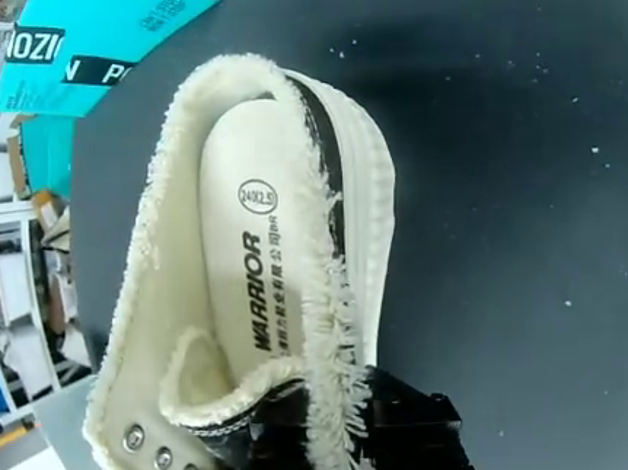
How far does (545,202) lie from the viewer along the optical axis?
10.9 cm

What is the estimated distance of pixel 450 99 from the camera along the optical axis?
126mm

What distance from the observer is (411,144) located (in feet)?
0.45

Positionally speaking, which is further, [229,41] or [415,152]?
[229,41]

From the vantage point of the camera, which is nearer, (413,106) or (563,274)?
(563,274)

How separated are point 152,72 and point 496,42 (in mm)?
278

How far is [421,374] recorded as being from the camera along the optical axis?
5.51 inches

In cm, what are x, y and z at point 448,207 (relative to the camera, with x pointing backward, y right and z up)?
(-13.1, 6.0, 1.3)

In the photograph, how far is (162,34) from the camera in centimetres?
21.2

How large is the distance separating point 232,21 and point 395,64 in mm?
138

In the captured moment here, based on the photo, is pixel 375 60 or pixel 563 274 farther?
pixel 375 60

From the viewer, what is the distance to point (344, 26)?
5.81 inches

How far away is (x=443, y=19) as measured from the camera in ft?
0.40

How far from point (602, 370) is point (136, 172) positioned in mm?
367

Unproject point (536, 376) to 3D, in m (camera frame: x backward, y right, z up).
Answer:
(-0.111, 0.109, -0.069)

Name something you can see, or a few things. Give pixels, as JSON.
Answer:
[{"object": "white insole", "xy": [251, 268]}, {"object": "sneaker", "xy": [318, 208]}]

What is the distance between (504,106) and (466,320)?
104 millimetres

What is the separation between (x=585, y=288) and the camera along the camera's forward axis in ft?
0.33
